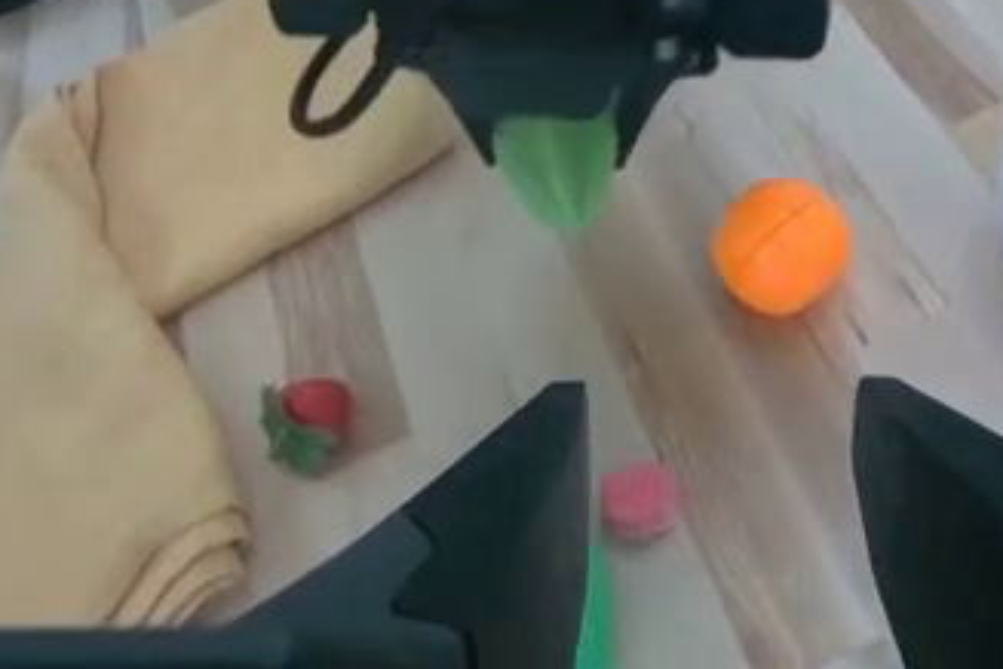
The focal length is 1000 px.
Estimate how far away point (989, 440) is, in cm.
8.8
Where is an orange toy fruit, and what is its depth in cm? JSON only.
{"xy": [786, 228], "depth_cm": 37.6}
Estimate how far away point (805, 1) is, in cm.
32.4
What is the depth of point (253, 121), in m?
0.515
